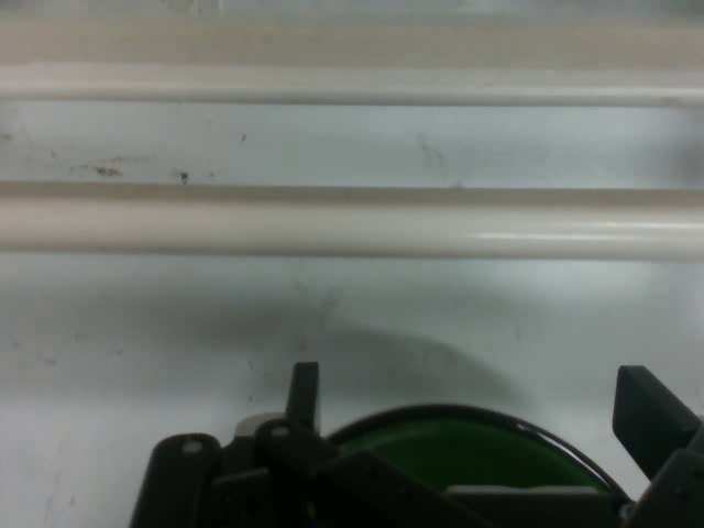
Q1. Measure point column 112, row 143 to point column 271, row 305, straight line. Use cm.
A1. 11.1 centimetres

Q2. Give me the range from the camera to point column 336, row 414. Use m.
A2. 0.314 metres

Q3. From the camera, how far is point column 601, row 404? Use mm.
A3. 315 millimetres

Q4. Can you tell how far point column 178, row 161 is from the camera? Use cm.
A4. 32.6 centimetres

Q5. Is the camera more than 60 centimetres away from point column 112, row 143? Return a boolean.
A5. False

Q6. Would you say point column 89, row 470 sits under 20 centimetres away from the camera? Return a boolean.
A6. False

